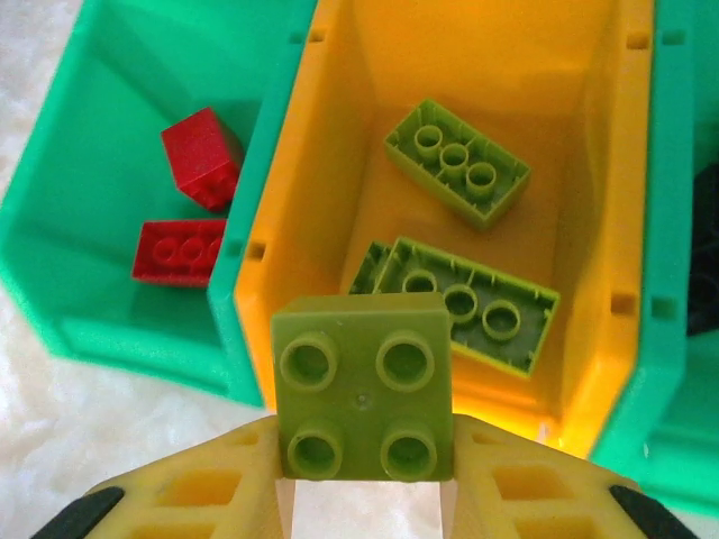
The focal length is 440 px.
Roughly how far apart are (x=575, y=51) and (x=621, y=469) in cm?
15.9

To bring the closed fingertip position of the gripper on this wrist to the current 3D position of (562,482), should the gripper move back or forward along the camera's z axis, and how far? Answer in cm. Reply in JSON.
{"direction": "back", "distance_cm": 2.5}

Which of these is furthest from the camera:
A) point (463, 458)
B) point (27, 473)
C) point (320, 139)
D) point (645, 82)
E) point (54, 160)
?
point (27, 473)

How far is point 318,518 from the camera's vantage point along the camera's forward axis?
7.96 inches

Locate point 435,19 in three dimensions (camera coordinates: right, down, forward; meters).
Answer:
(0.031, -0.105, 0.181)

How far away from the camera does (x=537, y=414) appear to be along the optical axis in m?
0.151

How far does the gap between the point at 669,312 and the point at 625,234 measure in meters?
0.025

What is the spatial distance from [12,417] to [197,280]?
0.476 feet

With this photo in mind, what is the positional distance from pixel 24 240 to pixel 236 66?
133 millimetres

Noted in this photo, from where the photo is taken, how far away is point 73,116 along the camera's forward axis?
0.657ft

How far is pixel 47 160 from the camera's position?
0.192 m

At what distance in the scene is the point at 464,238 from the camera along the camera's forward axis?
214mm

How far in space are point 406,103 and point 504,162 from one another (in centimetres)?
6.3

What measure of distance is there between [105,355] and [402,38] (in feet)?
0.655

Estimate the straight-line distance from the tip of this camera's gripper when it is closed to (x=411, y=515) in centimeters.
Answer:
12.6

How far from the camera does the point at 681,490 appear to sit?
0.143 metres

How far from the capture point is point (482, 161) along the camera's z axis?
8.12 inches

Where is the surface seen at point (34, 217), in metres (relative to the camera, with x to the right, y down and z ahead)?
(-0.142, -0.025, 0.190)

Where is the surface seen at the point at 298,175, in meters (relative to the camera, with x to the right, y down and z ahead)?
(-0.022, -0.036, 0.159)

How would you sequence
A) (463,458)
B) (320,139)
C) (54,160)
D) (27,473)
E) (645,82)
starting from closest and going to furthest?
(463,458) → (645,82) → (320,139) → (54,160) → (27,473)

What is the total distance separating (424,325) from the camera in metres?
0.080

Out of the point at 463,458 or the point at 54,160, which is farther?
the point at 54,160

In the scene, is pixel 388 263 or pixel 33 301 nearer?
pixel 388 263

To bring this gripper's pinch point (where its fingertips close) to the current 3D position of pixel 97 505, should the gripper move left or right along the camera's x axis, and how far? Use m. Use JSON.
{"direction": "left", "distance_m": 0.036}

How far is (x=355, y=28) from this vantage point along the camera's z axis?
187 millimetres

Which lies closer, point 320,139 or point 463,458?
point 463,458

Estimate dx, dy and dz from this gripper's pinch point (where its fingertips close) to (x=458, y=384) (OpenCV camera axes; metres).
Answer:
(0.036, 0.005, 0.069)
